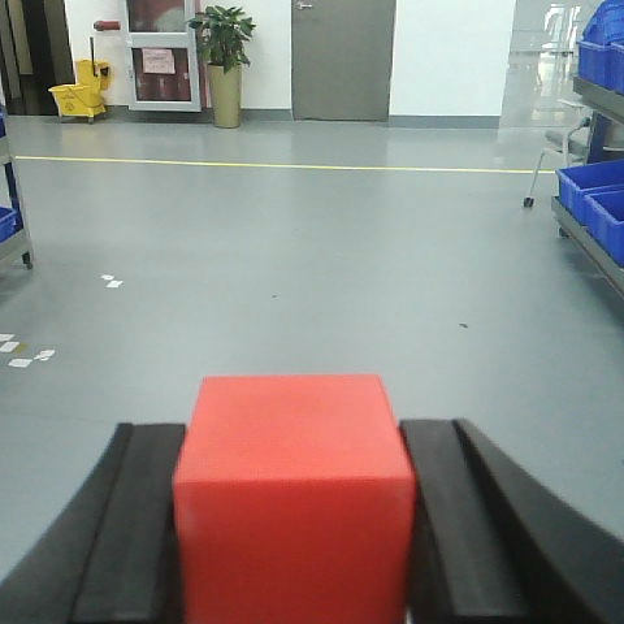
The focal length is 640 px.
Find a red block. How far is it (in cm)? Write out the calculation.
Position in the image: (295, 484)
Edge pixels: (174, 499), (414, 499)
Size in pixels = 414 − 174 = 240 px
True size ≈ 3.4 cm
Distance from the camera = focal length × true size / size in pixels = 640 × 3.4 / 240 = 9.1 cm
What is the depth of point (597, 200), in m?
2.398
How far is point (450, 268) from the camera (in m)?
2.682
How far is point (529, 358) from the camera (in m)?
2.042
